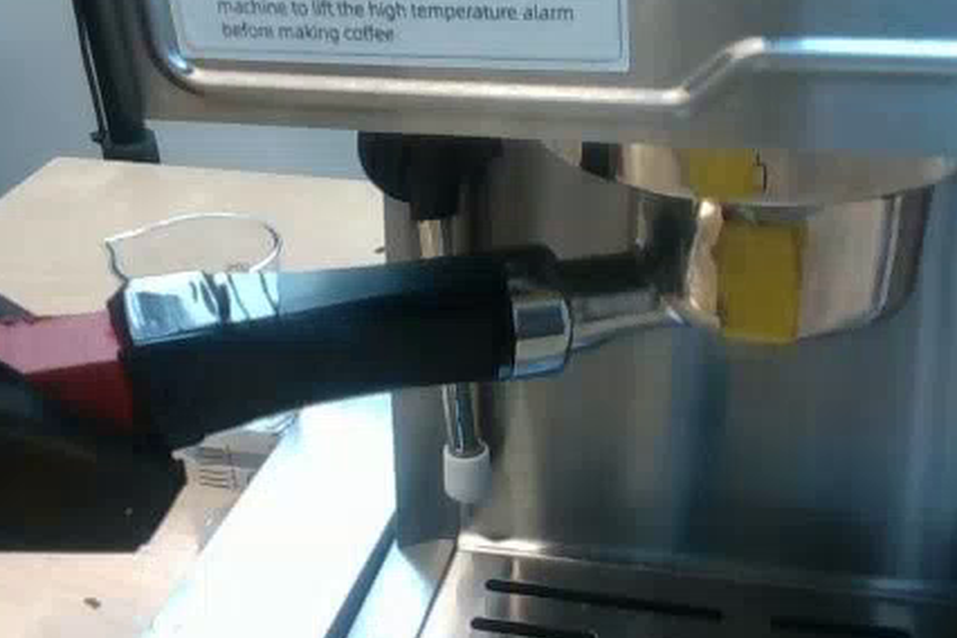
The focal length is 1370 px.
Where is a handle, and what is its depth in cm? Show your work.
Location: (225, 351)
Endpoints: (125, 368), (512, 312)
Size in the image = √((512 − 125)² + (368 − 312)²) = 391 px
Physical size ≈ 7.2 cm
Depth = focal length × physical size / size in the image = 1370 × 7.2 / 391 = 25.2 cm
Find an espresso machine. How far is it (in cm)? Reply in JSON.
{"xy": [839, 407], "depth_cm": 34.8}
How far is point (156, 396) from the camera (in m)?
0.244
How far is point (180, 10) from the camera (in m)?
0.208
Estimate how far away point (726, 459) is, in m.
0.364
